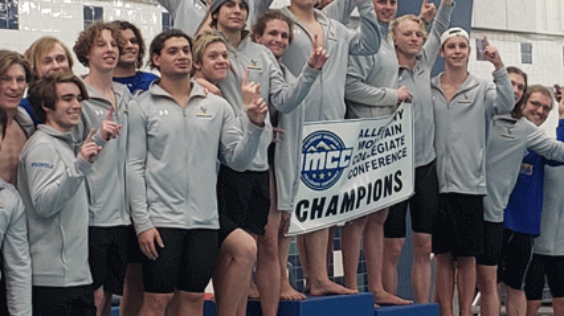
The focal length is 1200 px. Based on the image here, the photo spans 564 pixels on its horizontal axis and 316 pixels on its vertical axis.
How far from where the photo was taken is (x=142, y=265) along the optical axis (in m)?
5.26

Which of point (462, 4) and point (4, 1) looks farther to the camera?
point (462, 4)

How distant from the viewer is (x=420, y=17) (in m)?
6.68

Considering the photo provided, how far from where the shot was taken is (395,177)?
6439 millimetres

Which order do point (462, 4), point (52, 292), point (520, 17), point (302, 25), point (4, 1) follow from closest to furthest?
point (52, 292) → point (302, 25) → point (4, 1) → point (462, 4) → point (520, 17)

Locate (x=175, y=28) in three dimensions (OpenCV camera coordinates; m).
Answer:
(-0.50, -0.61, 5.66)

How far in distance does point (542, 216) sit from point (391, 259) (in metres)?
1.00

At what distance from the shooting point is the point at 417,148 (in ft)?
21.4

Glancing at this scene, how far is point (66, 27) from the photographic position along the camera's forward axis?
26.9ft

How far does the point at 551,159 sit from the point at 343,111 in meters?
1.42

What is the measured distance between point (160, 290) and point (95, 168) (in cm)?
60

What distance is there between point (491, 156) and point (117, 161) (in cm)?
247

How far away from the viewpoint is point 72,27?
823 centimetres

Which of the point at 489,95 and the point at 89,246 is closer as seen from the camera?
the point at 89,246

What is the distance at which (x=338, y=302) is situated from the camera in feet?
19.6

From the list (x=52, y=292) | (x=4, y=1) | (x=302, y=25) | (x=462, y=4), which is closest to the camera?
(x=52, y=292)

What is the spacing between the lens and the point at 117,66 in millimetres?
5608

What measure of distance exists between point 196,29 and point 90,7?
2.43 m

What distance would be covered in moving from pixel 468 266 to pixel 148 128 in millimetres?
2251

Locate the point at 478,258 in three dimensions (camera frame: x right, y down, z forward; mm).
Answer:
(1099, 564, 6679)

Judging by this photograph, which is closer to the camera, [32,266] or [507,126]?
[32,266]

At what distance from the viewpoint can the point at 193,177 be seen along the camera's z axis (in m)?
5.22

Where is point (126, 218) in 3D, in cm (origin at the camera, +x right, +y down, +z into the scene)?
(-65, 25, 512)
